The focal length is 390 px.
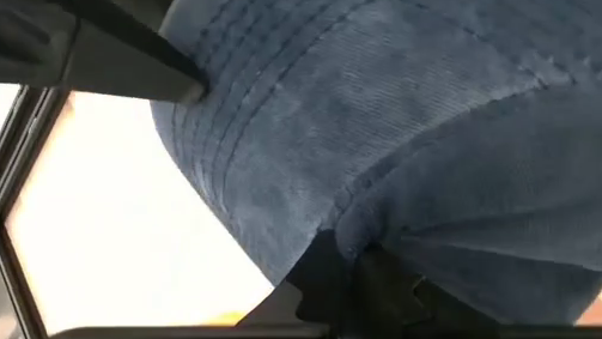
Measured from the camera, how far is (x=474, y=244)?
0.105 meters

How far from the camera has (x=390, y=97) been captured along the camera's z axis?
96 millimetres

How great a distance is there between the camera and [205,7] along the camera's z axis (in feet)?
0.349

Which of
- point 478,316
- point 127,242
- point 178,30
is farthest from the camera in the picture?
point 127,242

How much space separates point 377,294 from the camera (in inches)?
2.84

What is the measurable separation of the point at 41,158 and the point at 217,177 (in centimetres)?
54.6

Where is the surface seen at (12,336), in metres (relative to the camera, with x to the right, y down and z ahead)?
(-1.940, 1.119, 2.572)

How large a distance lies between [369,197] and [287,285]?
3.2 centimetres

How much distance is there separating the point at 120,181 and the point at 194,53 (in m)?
0.380

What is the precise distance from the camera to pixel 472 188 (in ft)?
0.310

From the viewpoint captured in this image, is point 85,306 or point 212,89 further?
point 85,306

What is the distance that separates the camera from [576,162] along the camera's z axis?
0.319 ft

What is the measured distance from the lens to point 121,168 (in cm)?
44.5

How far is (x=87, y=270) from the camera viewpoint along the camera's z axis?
18.57 inches

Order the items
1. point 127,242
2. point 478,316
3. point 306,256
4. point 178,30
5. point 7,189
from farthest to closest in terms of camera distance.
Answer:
point 7,189
point 127,242
point 178,30
point 306,256
point 478,316

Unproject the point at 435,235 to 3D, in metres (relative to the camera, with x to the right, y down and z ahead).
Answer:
(0.034, 0.017, 0.098)

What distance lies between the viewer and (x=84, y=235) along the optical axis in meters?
0.480

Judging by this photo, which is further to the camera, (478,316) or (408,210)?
(408,210)

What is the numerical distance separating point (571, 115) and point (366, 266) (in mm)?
60

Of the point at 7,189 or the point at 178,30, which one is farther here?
the point at 7,189

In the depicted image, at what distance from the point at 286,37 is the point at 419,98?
0.127 feet

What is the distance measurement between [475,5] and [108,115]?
1.508 feet

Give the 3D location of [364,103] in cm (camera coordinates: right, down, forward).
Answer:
(1.6, -1.7, 9.8)
